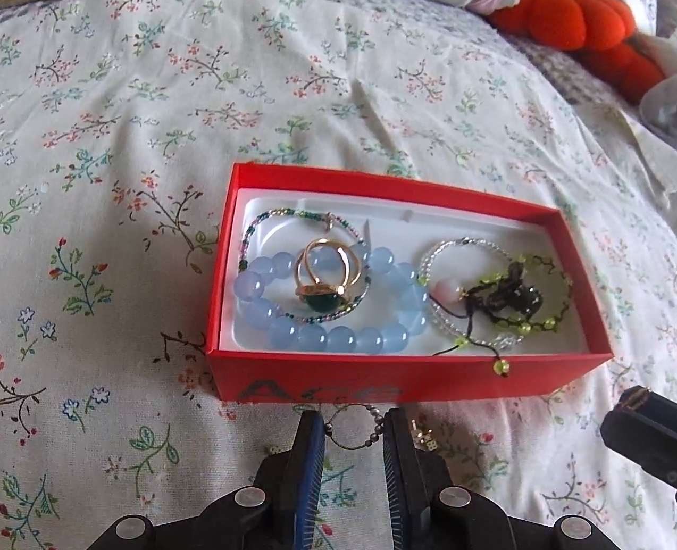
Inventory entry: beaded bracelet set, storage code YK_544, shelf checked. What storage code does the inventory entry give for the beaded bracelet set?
The storage code is YK_544.
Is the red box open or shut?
Open, without a lid
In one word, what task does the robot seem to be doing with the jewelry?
Sorting
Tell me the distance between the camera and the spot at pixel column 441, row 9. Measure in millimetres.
approx. 563 mm
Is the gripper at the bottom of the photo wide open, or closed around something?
It is closed around a small beaded ring.
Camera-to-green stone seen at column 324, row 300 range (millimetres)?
approx. 155 mm
